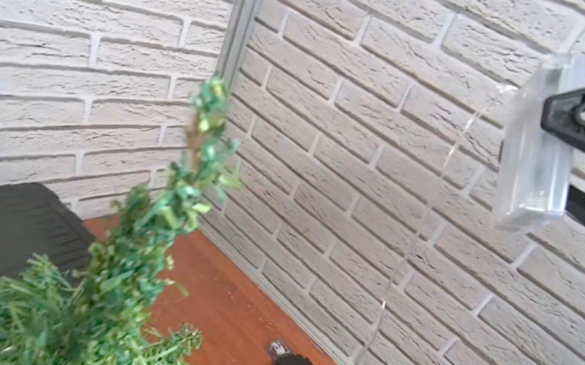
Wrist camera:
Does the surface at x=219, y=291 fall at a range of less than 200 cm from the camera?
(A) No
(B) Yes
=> (B)
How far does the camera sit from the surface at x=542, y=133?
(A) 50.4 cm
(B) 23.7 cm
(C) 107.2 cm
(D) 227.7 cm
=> (B)
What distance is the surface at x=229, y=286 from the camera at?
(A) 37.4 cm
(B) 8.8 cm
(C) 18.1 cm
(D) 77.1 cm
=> (D)
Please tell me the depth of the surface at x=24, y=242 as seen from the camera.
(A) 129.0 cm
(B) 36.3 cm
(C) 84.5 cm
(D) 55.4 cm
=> (D)
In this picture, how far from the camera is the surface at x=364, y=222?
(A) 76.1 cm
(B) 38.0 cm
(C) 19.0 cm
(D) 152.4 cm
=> (A)
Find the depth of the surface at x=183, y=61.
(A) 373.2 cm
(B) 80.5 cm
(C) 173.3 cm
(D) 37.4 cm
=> (B)
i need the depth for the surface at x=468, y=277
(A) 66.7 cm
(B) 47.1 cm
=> (A)
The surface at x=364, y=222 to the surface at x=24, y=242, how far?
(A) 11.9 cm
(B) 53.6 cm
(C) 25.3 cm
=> (B)
